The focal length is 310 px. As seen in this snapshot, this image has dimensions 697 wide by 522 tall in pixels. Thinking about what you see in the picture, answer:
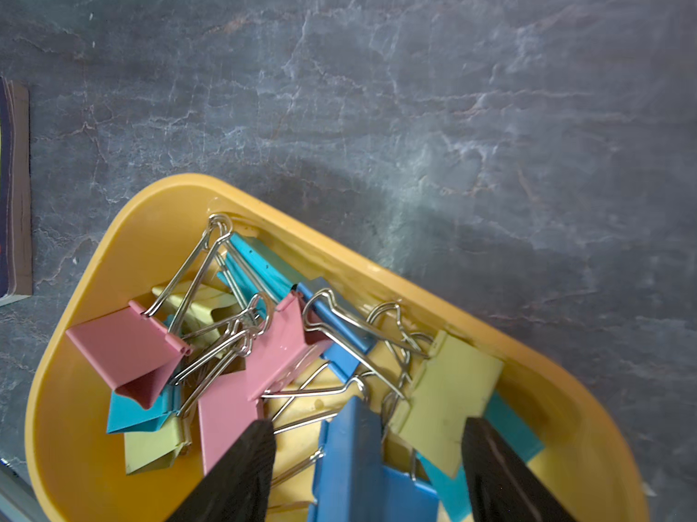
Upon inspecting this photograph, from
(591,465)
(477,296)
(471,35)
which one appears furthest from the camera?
(471,35)

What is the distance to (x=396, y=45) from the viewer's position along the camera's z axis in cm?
20.9

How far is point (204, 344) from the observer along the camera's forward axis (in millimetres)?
186

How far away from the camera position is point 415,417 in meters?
0.143

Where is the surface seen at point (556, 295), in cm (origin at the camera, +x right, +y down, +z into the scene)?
(11.3, 1.7, 16.3)

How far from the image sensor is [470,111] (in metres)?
0.189

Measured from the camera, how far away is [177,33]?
10.48 inches

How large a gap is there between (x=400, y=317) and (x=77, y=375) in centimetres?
17.2

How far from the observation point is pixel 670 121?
15.8cm

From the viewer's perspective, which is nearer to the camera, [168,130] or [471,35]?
[471,35]

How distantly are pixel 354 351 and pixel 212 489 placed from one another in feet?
0.328

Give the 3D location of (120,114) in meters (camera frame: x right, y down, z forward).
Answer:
(-0.189, -0.114, 0.270)

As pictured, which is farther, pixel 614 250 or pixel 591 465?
pixel 614 250

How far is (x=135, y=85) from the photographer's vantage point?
0.888ft

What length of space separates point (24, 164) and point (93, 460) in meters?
0.258

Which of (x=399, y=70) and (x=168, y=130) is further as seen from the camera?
(x=168, y=130)

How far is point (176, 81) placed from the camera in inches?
10.19

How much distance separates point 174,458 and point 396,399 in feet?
0.449

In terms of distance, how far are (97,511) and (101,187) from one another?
21.6 centimetres

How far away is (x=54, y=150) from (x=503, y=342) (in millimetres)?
377

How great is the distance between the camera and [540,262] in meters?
0.167

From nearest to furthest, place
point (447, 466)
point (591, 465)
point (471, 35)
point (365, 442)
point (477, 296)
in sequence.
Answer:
point (591, 465), point (447, 466), point (365, 442), point (477, 296), point (471, 35)

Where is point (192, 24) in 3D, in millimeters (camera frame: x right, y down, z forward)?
(-126, -181, 263)
